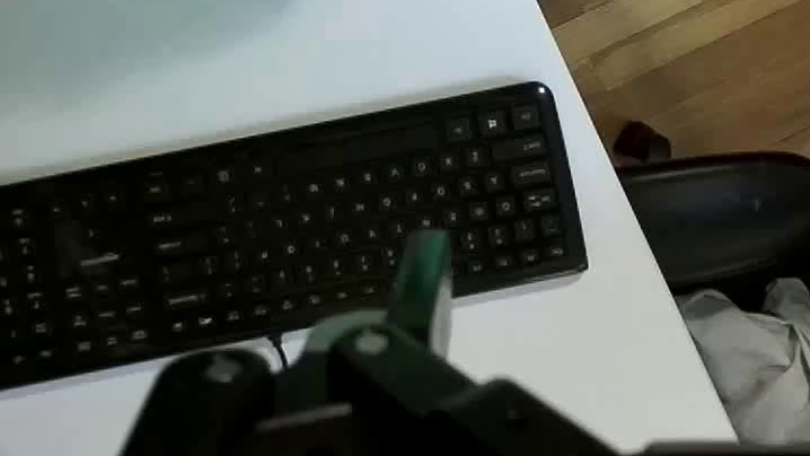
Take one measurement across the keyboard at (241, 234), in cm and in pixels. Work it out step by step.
Real size ≈ 13.6 cm
Edge pixels: (223, 142), (262, 335)
Size in pixels = √((262 − 223)² + (335 − 142)²) = 197 px
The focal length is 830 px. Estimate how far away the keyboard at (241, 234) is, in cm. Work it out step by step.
Distance from the camera = focal length × real size ÷ size in pixels = 830 × 13.6 ÷ 197 = 57.3 cm
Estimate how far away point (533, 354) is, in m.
0.602
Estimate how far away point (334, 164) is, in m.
0.575
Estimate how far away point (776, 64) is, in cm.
139.8
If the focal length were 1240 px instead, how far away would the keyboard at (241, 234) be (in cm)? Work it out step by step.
Distance from the camera = focal length × real size ÷ size in pixels = 1240 × 13.6 ÷ 197 = 85.6 cm
